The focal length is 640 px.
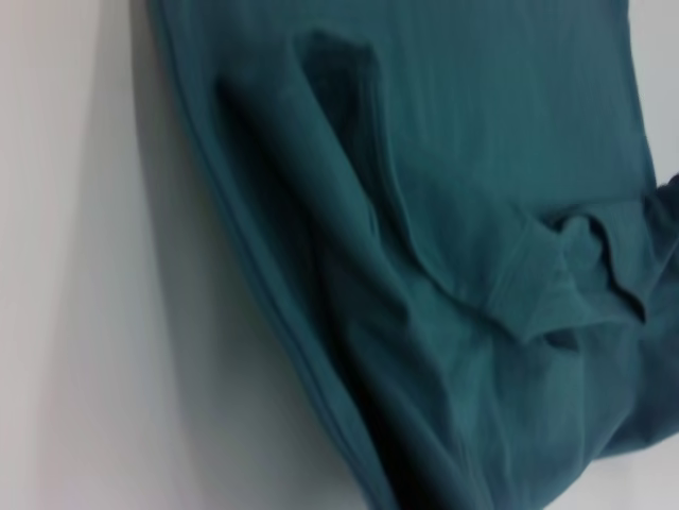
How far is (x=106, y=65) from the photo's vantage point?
0.240 m

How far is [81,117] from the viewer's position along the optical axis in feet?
0.756
